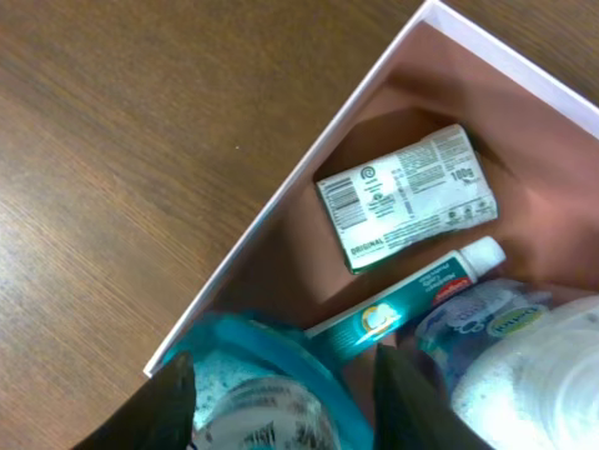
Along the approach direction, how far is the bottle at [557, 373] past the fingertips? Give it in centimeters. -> 2.2
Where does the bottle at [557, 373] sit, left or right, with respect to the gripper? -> right
